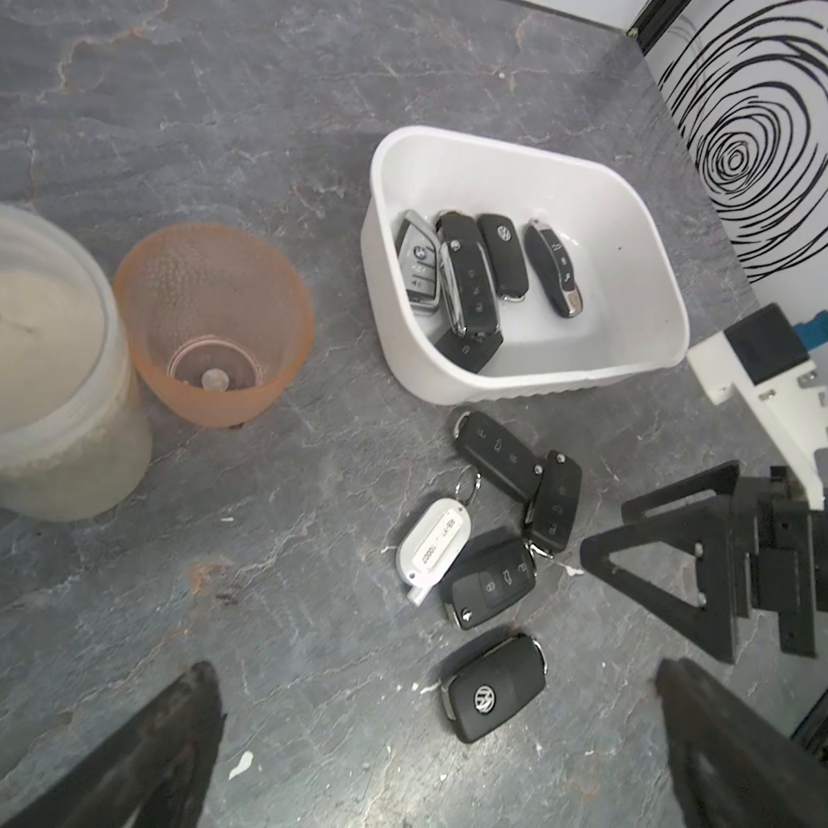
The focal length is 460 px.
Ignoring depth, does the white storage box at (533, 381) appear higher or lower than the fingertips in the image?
Higher
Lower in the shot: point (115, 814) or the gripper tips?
Point (115, 814)
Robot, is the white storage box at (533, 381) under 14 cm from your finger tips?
Nope
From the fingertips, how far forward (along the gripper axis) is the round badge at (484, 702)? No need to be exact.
10 cm
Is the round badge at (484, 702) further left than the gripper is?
Nope
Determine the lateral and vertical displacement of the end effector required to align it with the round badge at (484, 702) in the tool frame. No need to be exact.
3 cm right, 16 cm down
